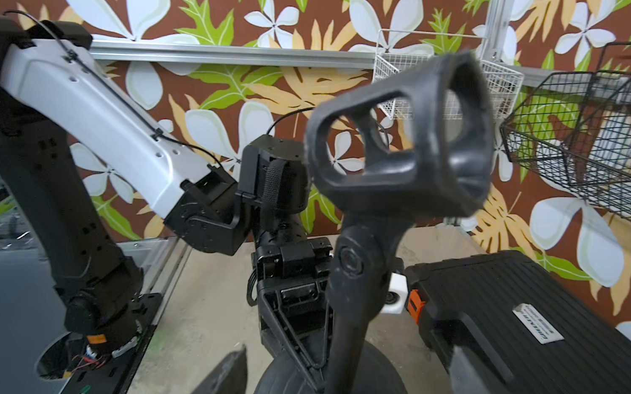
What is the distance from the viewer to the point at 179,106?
0.64 meters

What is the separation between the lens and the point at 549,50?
49.6 centimetres

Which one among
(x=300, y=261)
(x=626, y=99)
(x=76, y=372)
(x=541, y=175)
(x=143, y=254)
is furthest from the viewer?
(x=143, y=254)

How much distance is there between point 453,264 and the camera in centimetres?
51.8

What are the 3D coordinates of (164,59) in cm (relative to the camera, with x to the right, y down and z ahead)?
(-28.4, -24.4, 58.4)

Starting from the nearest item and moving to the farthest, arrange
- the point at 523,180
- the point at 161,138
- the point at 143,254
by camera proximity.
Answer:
the point at 161,138 < the point at 523,180 < the point at 143,254

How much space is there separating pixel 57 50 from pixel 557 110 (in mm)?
715

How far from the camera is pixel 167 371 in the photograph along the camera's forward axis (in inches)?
17.97

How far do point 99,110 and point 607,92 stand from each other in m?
0.65

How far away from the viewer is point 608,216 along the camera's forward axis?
405mm

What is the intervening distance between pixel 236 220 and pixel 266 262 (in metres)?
0.09

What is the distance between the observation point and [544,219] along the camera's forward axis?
1.730ft

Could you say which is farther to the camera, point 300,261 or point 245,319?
point 245,319

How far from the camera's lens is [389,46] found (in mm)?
628

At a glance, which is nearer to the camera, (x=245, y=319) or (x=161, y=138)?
(x=161, y=138)

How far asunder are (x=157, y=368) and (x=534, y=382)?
0.54m

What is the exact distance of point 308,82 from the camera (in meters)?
0.65

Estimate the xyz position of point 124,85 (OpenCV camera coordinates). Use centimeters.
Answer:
(-37.5, -20.7, 61.9)

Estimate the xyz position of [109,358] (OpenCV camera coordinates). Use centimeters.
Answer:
(-31.2, 23.2, 46.7)

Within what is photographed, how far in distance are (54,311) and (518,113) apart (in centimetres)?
98.5

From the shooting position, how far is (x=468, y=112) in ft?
0.23

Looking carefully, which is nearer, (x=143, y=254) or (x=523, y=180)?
(x=523, y=180)

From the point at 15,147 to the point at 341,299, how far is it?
15.68 inches
